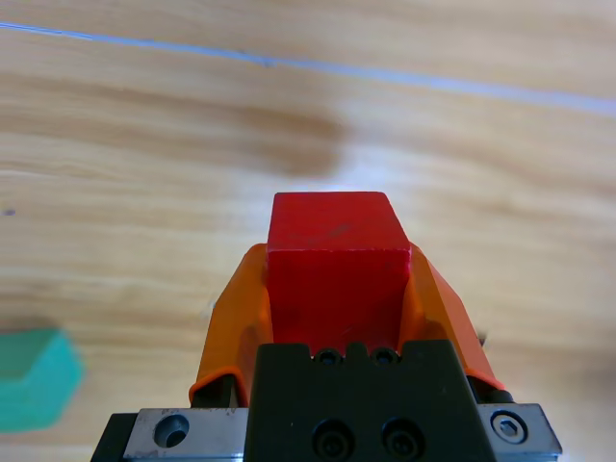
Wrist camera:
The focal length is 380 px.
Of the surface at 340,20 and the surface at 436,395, the surface at 436,395 is higher.
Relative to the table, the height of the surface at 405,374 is 13.9 cm.
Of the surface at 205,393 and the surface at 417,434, the surface at 417,434 is higher.
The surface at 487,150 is 0.0 cm above the table.
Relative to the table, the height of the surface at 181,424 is 13.8 cm.
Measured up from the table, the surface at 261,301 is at 10.5 cm.
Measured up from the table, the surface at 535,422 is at 14.5 cm.
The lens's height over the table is 19.0 cm.
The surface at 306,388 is 14.0 cm above the table.
